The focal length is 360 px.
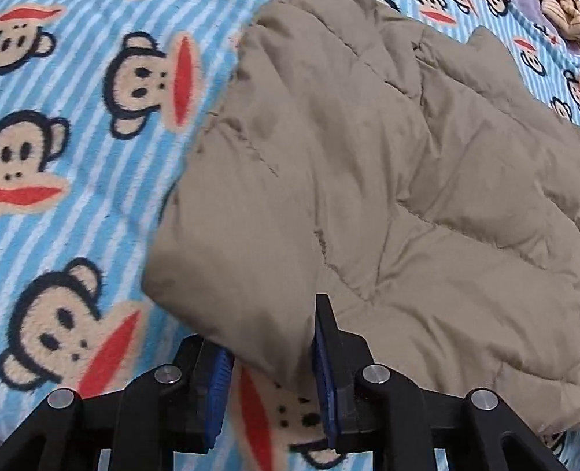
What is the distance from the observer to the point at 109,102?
0.640 feet

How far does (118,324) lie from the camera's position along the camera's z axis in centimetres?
16.0

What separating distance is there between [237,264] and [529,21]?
0.65 m

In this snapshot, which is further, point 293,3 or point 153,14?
point 153,14

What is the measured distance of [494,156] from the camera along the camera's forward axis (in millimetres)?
189

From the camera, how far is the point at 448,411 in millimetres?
70

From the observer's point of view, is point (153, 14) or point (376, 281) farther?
point (153, 14)

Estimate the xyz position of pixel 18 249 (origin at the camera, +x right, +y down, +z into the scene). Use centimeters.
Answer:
(-14.3, 1.0, 14.9)

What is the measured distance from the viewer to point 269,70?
0.15 m

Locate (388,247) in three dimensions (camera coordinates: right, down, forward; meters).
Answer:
(0.048, 0.006, 0.170)

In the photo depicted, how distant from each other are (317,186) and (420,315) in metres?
0.08

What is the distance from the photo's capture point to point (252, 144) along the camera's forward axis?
0.13 meters

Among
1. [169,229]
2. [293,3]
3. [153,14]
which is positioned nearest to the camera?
[169,229]

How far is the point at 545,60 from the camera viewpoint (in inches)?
16.87

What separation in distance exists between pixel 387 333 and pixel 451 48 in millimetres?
204

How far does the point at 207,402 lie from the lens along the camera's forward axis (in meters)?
0.07

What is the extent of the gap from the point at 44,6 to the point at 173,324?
0.26m

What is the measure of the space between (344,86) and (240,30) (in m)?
0.13

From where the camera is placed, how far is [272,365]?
4.27 inches

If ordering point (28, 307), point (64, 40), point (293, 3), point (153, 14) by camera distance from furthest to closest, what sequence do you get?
point (153, 14)
point (64, 40)
point (293, 3)
point (28, 307)

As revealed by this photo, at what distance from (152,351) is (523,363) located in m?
0.19

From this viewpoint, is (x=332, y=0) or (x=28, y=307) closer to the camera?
(x=28, y=307)

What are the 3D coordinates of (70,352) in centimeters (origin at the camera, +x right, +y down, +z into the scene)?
(-10.7, 6.0, 14.5)
